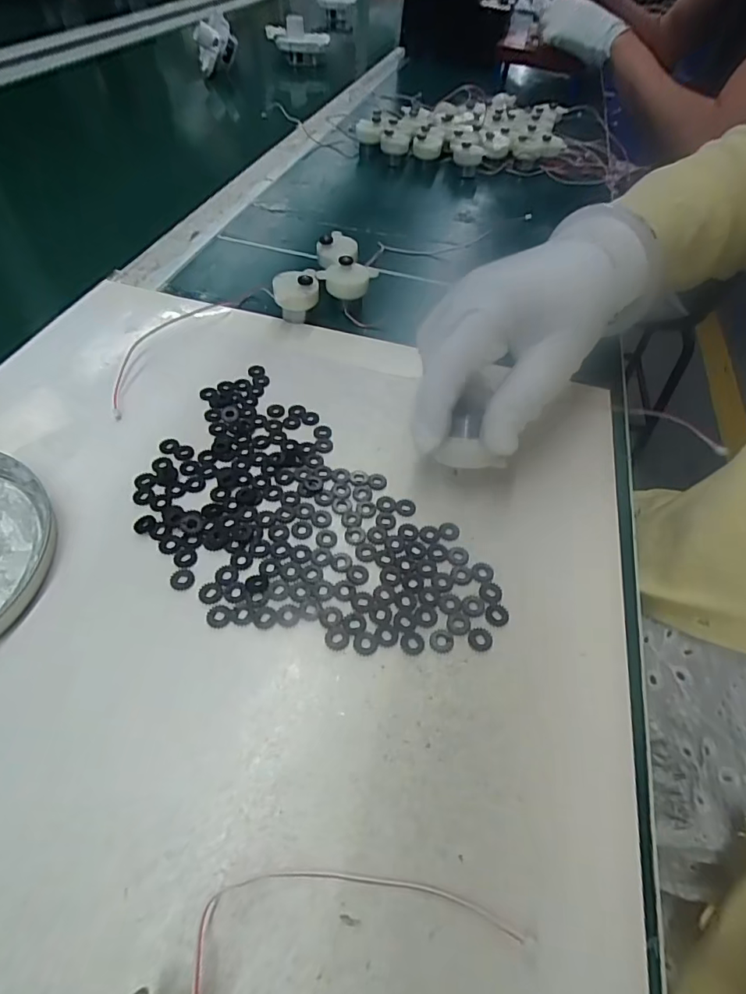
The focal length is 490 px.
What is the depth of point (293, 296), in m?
0.340
